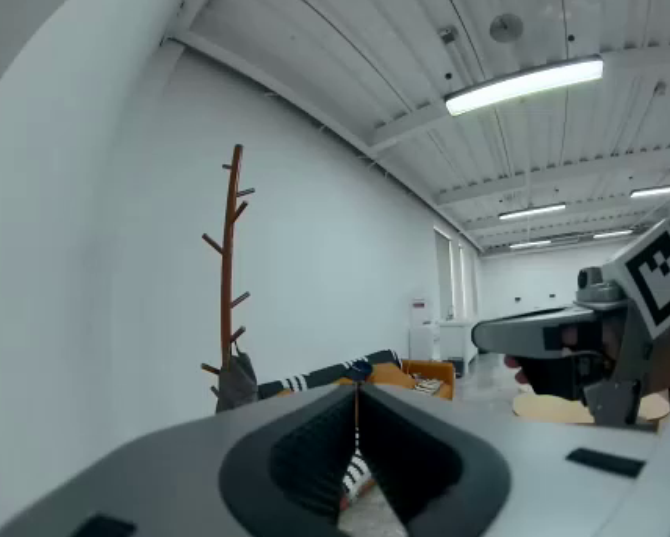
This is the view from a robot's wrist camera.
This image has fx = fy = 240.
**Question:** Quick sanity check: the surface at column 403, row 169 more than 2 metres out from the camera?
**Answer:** yes

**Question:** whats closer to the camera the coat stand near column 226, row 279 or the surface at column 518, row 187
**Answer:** coat stand near column 226, row 279

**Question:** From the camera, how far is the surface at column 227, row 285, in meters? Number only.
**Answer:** 0.68

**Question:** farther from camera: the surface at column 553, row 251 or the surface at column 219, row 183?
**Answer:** surface at column 553, row 251

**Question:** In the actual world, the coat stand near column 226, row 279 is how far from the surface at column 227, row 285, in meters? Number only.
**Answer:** 0.02

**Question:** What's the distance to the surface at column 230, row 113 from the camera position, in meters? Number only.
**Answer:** 1.25

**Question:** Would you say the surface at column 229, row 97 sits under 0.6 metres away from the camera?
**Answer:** no

